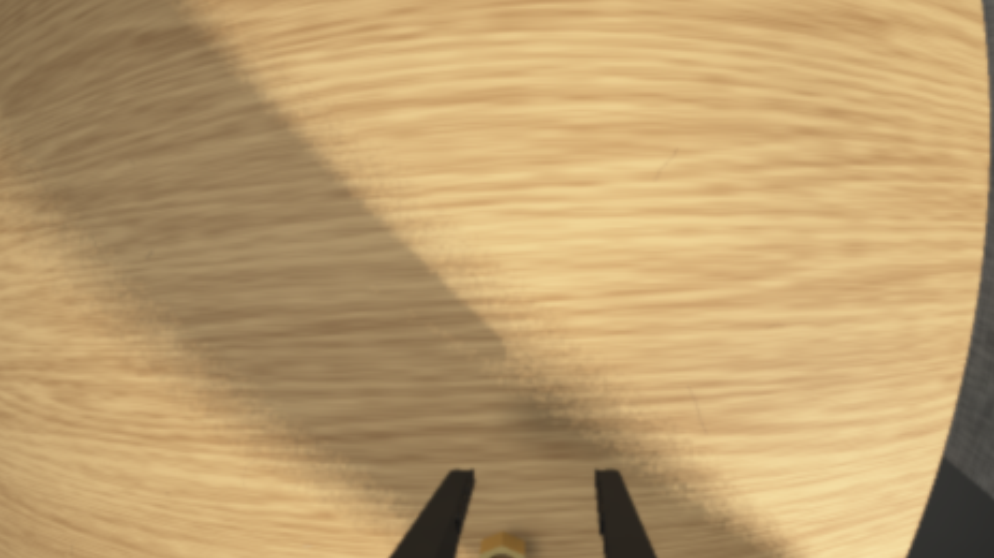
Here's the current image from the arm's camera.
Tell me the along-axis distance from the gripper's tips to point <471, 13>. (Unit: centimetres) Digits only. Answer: 2.6
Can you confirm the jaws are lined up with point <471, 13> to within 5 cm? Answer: no
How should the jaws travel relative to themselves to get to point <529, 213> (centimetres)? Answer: 0.2 left; 6.8 up; 2.8 forward
